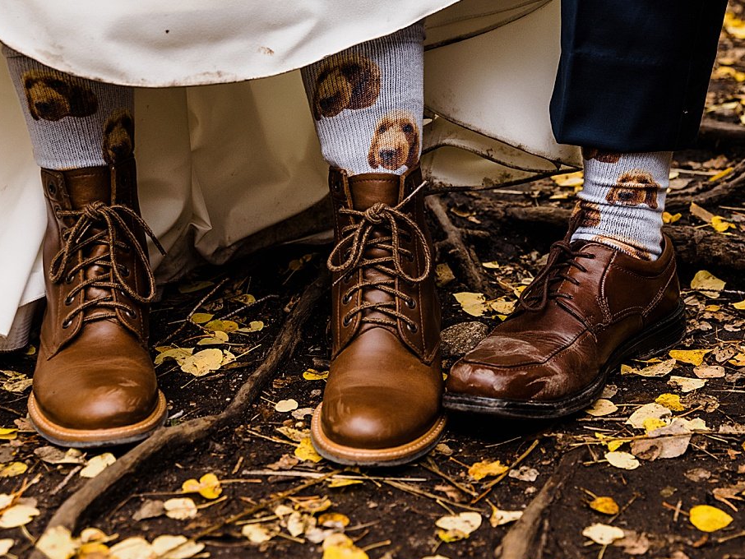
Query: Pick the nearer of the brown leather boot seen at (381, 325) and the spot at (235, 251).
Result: The brown leather boot seen at (381, 325), I think.
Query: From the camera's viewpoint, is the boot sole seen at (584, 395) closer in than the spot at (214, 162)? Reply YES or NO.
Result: YES
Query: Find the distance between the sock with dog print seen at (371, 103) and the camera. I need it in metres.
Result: Maybe 1.52 meters.
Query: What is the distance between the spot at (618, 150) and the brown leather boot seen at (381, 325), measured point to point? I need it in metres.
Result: About 0.28 meters, straight-line.
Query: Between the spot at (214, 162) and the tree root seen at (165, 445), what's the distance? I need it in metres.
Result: Close to 0.43 meters.
